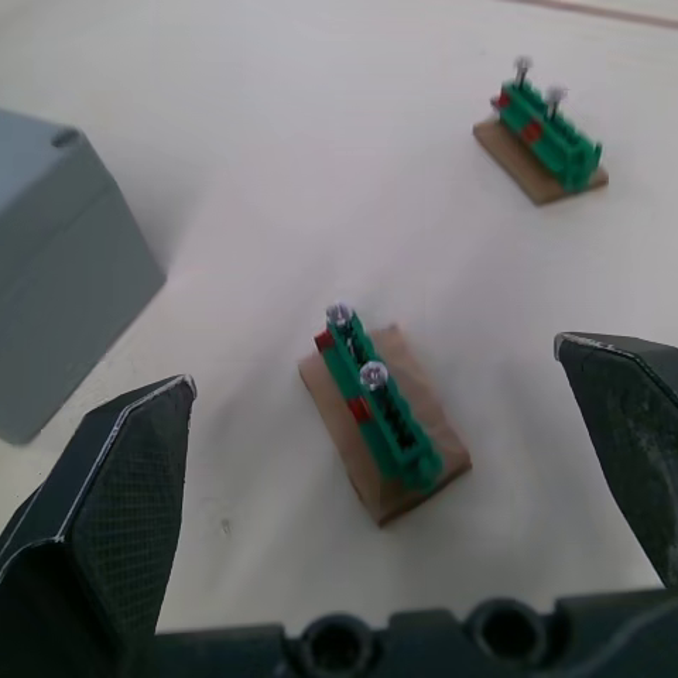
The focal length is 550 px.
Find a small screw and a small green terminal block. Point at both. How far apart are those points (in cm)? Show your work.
Small screw: at (373, 373), depth ≈ 12.3 cm
Small green terminal block: at (406, 455), depth ≈ 11.6 cm
Gap across the image ≈ 1.8 cm
Depth gap = 12.3 - 11.6 = 0.7 cm
Total distance = sqrt(gap across the image^2 + depth gap^2) = sqrt(1.8^2 + 0.7^2) = 1.9 cm
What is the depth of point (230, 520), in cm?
13.0
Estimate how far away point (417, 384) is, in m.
0.136
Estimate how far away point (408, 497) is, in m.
0.123
